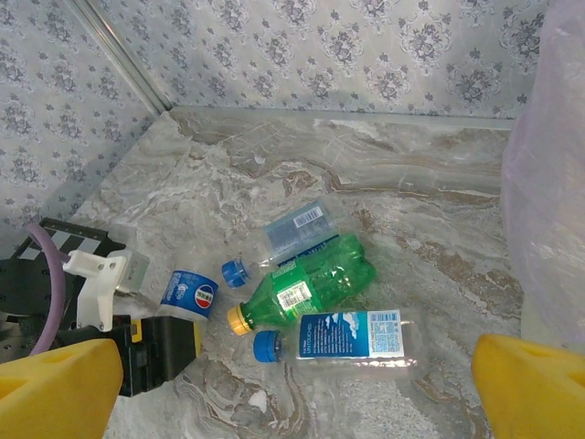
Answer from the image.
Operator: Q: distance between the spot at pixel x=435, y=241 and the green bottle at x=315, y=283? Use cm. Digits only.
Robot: 14.7
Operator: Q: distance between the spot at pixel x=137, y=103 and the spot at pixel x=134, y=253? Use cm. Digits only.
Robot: 57.0
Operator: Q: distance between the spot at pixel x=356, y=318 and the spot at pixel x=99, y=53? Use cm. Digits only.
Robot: 72.5
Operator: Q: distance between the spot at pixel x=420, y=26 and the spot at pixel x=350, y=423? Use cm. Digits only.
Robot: 45.1
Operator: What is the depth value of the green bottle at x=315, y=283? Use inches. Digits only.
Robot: 13.8
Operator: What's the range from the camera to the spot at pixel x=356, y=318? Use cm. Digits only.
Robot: 31.7
